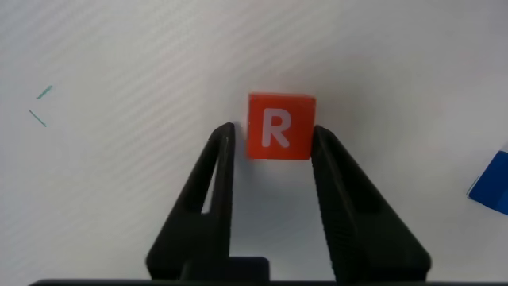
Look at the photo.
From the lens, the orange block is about 11.3 centimetres away.
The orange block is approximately 2.9 centimetres in width.
